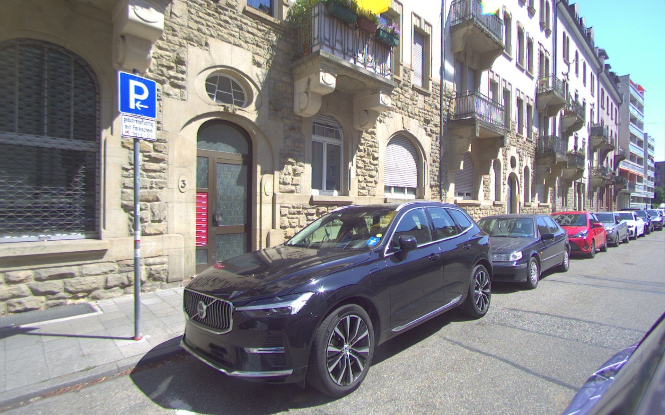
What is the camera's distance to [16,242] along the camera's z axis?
4.65m

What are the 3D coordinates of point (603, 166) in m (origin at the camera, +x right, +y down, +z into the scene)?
(25.46, -3.28, 31.82)

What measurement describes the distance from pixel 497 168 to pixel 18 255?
17.4 m

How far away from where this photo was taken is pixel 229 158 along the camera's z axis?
7.04 metres

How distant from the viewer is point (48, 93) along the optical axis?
509 centimetres

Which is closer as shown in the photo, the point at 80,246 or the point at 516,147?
the point at 80,246

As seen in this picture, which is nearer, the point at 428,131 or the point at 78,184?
the point at 78,184

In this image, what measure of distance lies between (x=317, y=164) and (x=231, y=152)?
262 cm

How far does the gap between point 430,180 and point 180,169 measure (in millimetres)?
8565

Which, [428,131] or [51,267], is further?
[428,131]

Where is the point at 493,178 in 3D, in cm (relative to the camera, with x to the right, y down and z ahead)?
(761, -112, 1579)

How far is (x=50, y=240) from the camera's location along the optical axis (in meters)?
4.94

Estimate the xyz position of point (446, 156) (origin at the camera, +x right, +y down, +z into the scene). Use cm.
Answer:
(442, -168, 1279)

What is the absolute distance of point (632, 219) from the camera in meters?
17.7

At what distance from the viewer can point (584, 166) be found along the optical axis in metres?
25.3

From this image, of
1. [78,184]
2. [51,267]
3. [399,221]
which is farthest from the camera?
[78,184]

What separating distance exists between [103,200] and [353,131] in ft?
19.7

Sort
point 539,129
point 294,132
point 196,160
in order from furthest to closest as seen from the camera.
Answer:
1. point 539,129
2. point 294,132
3. point 196,160

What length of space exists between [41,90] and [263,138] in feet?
12.0

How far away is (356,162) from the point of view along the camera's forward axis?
9.34 meters

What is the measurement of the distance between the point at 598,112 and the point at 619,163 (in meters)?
14.7

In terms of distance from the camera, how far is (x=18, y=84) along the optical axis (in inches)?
191

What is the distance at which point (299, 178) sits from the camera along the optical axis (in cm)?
797
